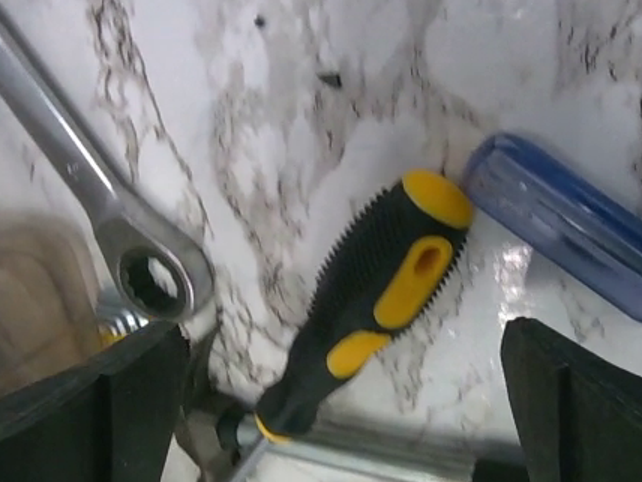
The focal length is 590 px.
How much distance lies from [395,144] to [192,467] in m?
0.183

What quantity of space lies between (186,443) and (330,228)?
11.0 centimetres

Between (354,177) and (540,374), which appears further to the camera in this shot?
(354,177)

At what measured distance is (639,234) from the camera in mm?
129

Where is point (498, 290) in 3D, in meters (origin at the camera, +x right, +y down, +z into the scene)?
(0.051, 0.014, 0.164)

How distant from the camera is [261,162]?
182mm

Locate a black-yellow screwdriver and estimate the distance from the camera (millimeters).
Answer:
(372,293), 149 millimeters

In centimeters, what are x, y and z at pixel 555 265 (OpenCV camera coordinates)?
(5.8, 0.6, 14.1)

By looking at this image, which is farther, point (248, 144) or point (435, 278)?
point (248, 144)

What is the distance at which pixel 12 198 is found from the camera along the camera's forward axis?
9.46 inches

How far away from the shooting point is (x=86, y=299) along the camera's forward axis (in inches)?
9.39

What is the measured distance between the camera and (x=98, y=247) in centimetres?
22.1

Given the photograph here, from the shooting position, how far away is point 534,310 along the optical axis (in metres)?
0.161

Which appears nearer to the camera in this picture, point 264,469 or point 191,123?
point 191,123

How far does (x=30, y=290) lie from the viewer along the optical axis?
9.77 inches

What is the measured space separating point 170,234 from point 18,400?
110mm

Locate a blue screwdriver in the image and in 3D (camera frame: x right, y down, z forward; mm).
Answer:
(618, 256), at (69, 3, 131)

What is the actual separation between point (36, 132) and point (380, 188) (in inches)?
4.83

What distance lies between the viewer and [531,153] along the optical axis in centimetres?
13.4

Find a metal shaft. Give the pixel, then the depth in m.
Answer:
(380, 452), 0.196 m

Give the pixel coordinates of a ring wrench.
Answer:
(50,135)
